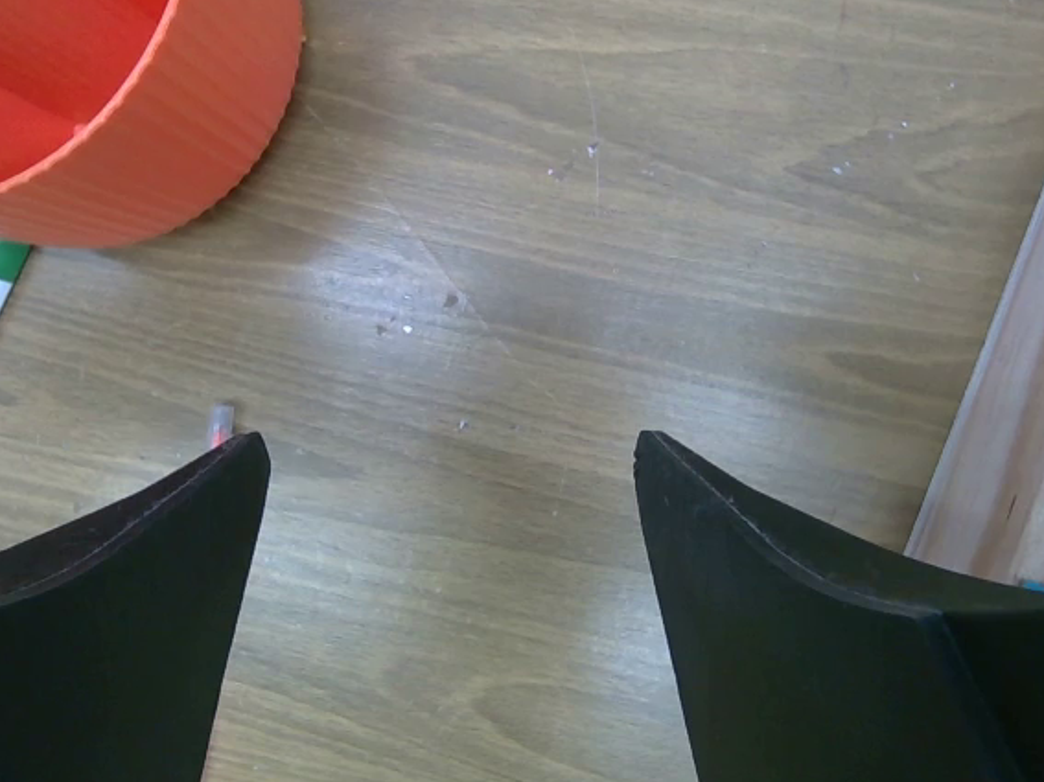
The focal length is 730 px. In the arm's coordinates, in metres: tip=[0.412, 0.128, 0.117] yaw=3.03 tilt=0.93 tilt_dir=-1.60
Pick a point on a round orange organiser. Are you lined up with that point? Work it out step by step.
Round orange organiser: pixel (89, 65)
Spot straight below the gripper: (492, 427)
Offset right in the picture: about -0.113 m
Offset up in the picture: about 0.109 m
Picture right, in the arm's axes = (cos(yaw), sin(yaw)) = (cos(3.03), sin(3.03)) = (-0.994, 0.111)
Picture up, in the arm's axes = (-sin(yaw), cos(yaw)) = (-0.111, -0.994)
Move = offset right * picture right + offset up * picture up = -0.113 * (-0.994, 0.111) + 0.109 * (-0.111, -0.994) = (0.100, -0.121) m
New position = tip + move = (0.412, 0.128) + (0.100, -0.121) = (0.512, 0.007) m
Distance to move = sqrt(0.100^2 + (-0.121)^2) = 0.157 m
Lined up (within 0.02 m)? 0.157 >= 0.02, so no
